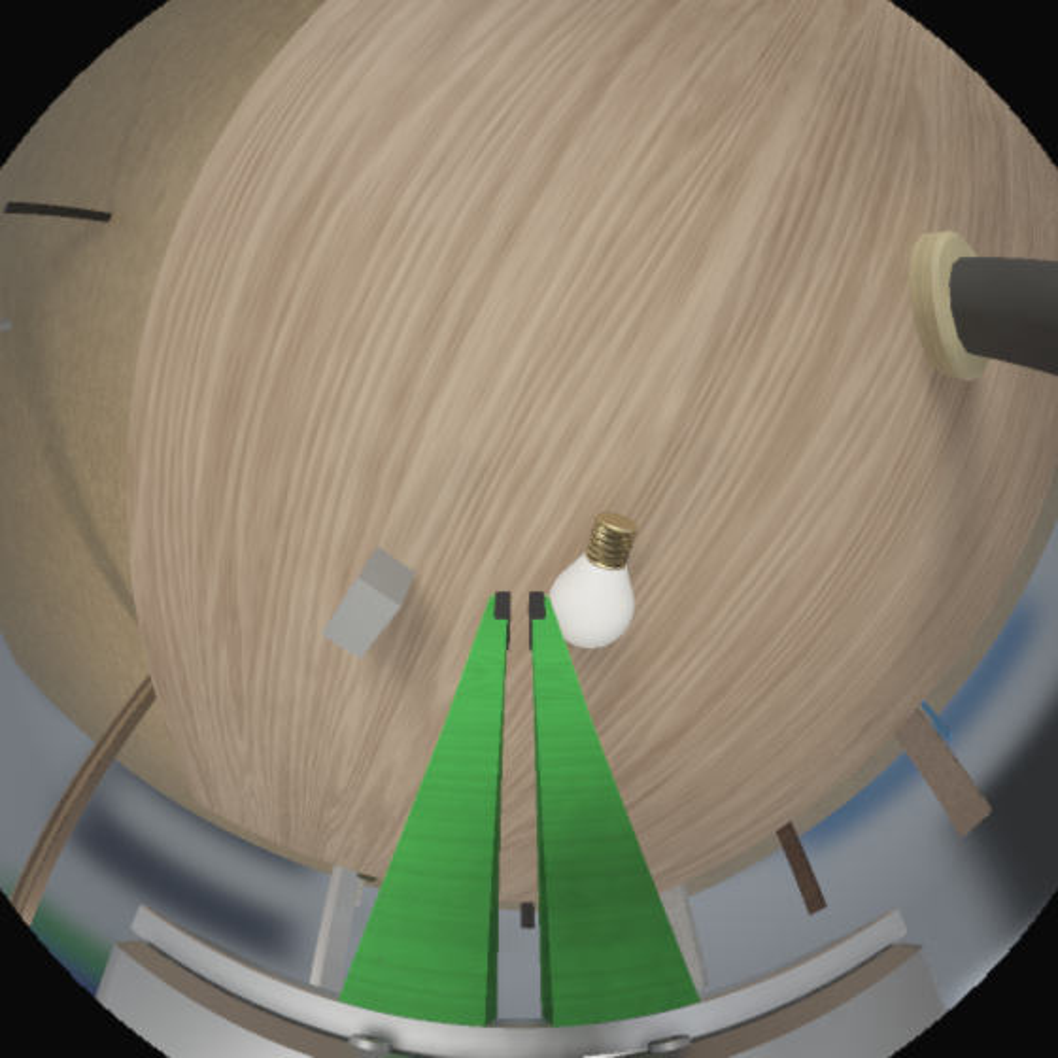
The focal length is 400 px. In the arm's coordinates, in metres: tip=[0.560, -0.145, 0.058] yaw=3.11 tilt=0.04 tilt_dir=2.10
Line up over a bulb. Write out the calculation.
Bulb: at (597, 586)
Spot straight below the gripper: (518, 547)
Gap right in the image: about 0.029 m
Gap up in the image: about -0.001 m
Image right, in the arm's axes = (cos(yaw), sin(yaw)) = (cos(3.11), sin(3.11)) = (-1.000, 0.032)
Image up, in the arm's axes = (-sin(yaw), cos(yaw)) = (-0.032, -1.000)
Move = gap right * image right + gap up * image up = 0.029 * (-1.000, 0.032) + (-0.001) * (-0.032, -1.000) = (-0.029, 0.002) m
New position = tip + move = (0.560, -0.145) + (-0.029, 0.002) = (0.531, -0.143) m
Distance to move = sqrt((-0.029)^2 + 0.002^2) = 0.029 m
Lined up before moving (within 0.02 m)? 0.029 >= 0.02, so no
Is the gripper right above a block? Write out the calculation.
Block: at (369, 603)
Spot straight below the gripper: (518, 547)
Gap right in the image: about -0.059 m
Gap up in the image: about -0.012 m
Image right, in the arm's axes = (cos(yaw), sin(yaw)) = (cos(3.11), sin(3.11)) = (-1.000, 0.032)
Image up, in the arm's axes = (-sin(yaw), cos(yaw)) = (-0.032, -1.000)
Move = gap right * image right + gap up * image up = -0.059 * (-1.000, 0.032) + (-0.012) * (-0.032, -1.000) = (0.059, 0.010) m
New position = tip + move = (0.560, -0.145) + (0.059, 0.010) = (0.619, -0.135) m
Distance to move = sqrt(0.059^2 + 0.010^2) = 0.060 m
Lined up (within 0.02 m)? 0.060 >= 0.02, so no
